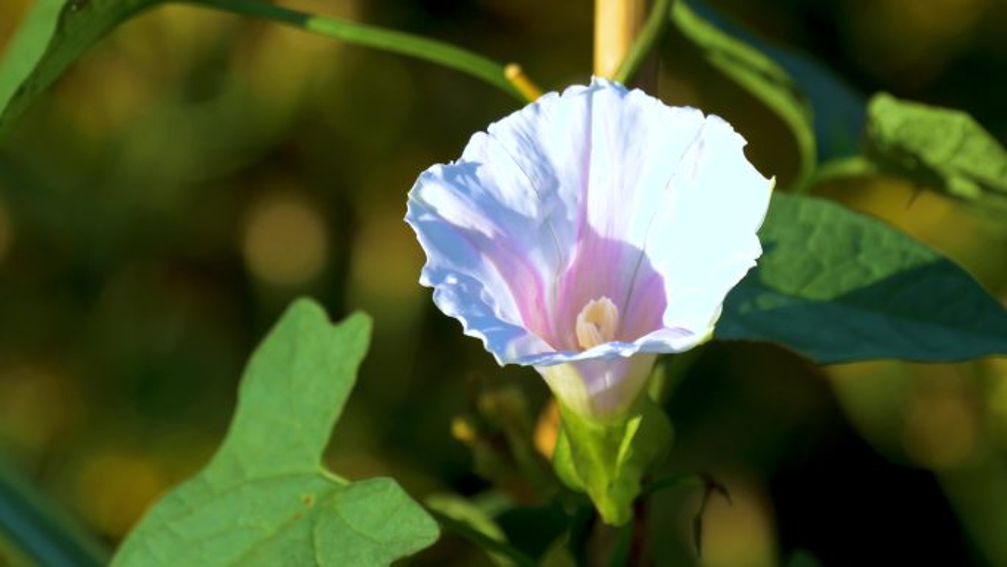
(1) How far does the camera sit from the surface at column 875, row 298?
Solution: 0.383 m
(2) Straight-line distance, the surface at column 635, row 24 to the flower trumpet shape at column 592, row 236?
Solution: 0.063 m
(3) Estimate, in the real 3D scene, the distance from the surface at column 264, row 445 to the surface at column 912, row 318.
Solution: 0.104 m
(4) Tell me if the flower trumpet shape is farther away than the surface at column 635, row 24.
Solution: no
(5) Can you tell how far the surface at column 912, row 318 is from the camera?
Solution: 0.381 m
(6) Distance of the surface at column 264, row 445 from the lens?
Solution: 0.379 m
